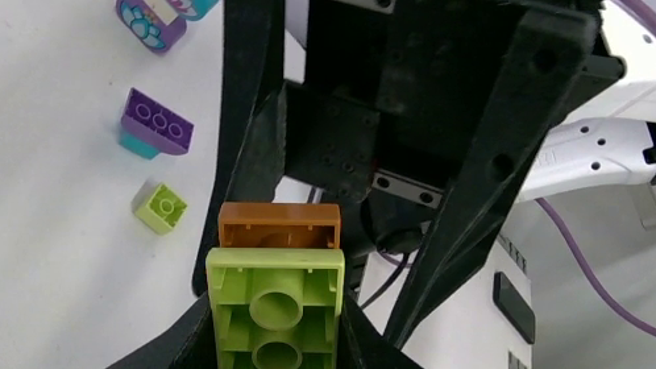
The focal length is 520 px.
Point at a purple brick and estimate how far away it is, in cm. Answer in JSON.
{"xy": [149, 121], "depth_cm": 43.6}
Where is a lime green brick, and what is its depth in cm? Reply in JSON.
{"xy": [274, 297], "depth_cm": 12.5}
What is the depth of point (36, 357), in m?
0.355
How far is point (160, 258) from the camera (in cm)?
45.0
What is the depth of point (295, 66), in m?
0.679
